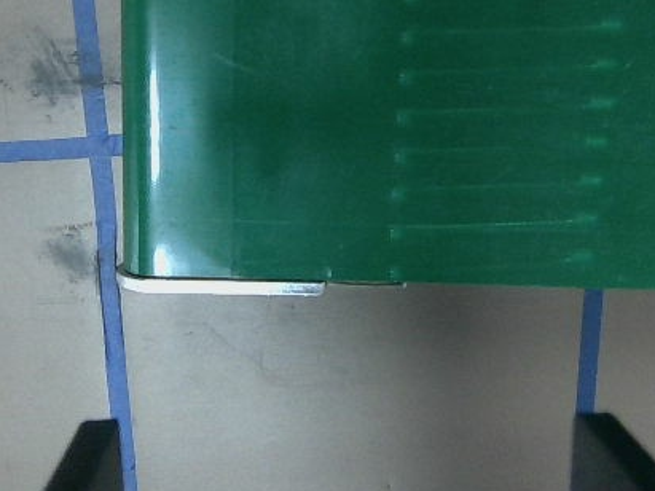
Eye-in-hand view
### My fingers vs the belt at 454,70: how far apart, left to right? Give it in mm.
About 52mm right, I think.

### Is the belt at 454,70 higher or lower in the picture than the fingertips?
The belt at 454,70 is higher in the picture.

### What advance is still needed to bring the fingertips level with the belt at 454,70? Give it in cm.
About 12.4cm along the axis.

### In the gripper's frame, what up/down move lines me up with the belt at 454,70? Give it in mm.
Move 81mm up.

